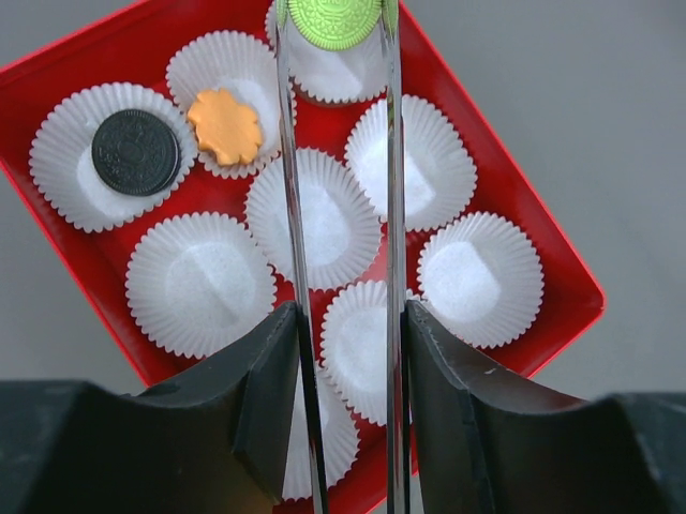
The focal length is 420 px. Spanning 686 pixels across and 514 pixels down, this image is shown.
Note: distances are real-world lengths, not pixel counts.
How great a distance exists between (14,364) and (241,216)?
142mm

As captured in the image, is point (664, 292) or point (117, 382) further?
point (664, 292)

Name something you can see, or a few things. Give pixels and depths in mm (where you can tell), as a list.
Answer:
- red box (557, 258): 221 mm
- black cookie (135, 150): 224 mm
- orange cookie (226, 125): 232 mm
- green cookie (334, 19)

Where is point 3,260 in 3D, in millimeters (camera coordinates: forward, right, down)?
(225, -187, 2)

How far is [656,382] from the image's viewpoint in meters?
0.27

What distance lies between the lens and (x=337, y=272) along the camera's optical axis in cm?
23.1

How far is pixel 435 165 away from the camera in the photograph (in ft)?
0.83

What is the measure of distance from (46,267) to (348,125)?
0.621 feet

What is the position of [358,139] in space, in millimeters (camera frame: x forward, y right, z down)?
(242, 6, -68)

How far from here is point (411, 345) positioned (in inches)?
5.12

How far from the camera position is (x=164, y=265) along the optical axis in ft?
0.73

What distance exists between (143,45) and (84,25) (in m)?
0.06

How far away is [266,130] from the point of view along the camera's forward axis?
24.4 centimetres

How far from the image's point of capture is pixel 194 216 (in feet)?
0.71

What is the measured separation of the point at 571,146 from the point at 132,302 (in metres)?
0.29

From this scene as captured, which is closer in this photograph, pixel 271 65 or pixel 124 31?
pixel 124 31

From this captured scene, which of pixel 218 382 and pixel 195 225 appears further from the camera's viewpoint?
pixel 195 225

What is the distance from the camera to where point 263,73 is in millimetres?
244
